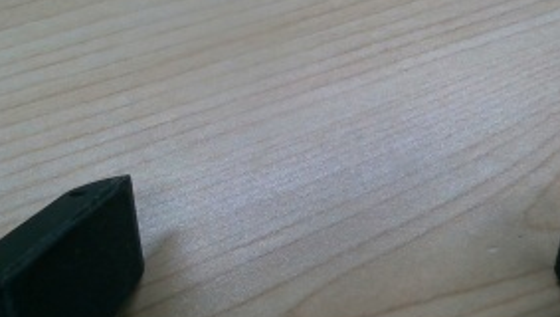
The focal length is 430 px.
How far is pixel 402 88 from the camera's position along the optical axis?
0.386ft

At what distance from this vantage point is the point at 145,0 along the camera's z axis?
0.449ft

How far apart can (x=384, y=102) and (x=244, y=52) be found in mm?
43

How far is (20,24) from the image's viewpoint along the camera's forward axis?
13.5 centimetres

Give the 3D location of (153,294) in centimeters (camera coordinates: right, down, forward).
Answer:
(-2.8, 3.0, 9.6)

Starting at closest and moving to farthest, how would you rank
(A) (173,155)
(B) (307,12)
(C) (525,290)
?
(C) (525,290)
(A) (173,155)
(B) (307,12)

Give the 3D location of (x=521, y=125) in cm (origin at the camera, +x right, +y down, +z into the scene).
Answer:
(6.4, -0.9, 11.0)

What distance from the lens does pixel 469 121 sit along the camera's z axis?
0.366 ft

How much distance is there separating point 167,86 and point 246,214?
45 mm

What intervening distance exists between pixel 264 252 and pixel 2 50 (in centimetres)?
9.9

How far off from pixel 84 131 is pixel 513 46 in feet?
0.403

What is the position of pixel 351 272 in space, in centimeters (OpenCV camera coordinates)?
(1.6, 2.6, 9.5)

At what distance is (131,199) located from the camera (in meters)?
0.084

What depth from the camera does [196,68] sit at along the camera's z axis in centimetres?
12.4

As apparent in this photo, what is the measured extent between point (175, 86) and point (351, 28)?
54 mm

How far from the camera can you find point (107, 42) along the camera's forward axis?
13.0 cm

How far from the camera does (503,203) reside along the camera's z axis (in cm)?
10.1

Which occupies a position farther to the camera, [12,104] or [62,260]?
[12,104]

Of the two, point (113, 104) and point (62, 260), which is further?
point (113, 104)

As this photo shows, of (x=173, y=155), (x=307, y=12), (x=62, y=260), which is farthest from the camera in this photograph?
(x=307, y=12)

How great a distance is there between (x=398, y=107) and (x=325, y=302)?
55 mm

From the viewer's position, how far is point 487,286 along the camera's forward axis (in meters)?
0.092

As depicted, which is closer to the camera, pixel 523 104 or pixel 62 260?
pixel 62 260
